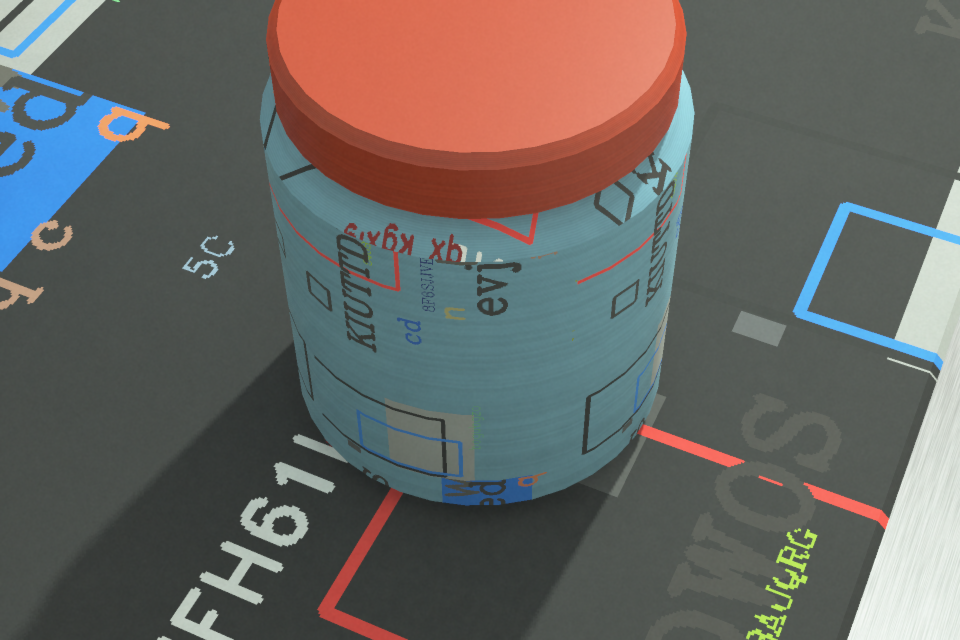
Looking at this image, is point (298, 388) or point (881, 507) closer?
point (881, 507)

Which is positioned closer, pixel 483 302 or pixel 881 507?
pixel 483 302

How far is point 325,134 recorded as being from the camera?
24.7cm

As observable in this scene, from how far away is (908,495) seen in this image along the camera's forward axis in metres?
1.169

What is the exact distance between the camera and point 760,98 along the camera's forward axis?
0.396 meters

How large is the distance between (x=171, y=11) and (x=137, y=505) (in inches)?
6.46

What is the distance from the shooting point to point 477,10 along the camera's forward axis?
0.863ft

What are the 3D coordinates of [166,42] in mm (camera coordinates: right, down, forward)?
(-85, -75, 412)

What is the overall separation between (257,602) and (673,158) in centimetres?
11.9

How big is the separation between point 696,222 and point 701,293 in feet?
0.075

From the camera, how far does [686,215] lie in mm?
368

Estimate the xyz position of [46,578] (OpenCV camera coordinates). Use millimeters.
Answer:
(-87, 52, 303)

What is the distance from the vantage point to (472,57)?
0.255m

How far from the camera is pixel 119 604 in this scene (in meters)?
0.299

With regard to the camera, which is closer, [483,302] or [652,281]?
[483,302]

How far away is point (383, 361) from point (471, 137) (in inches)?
2.12

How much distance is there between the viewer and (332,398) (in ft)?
0.987
